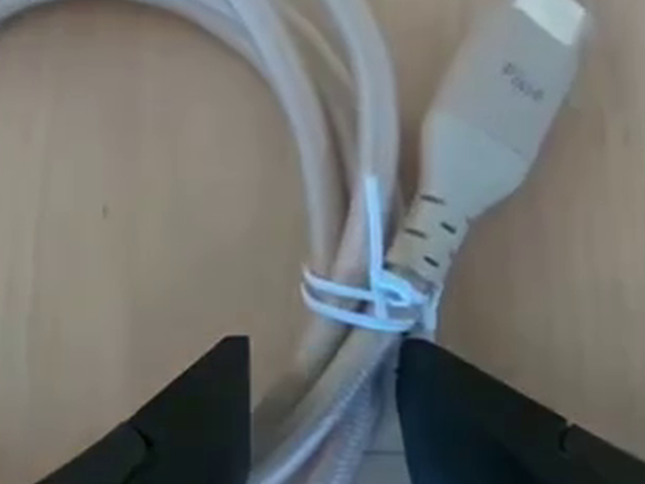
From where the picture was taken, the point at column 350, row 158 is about 11.1 cm away.
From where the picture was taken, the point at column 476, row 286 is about 12.1 cm away.
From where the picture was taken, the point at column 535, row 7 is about 11.2 cm away.
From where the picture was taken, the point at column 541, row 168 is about 12.2 cm away.
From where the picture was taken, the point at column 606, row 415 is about 11.6 cm away.
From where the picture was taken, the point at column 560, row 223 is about 12.1 cm away.
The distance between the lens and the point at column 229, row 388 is 8.5 cm.
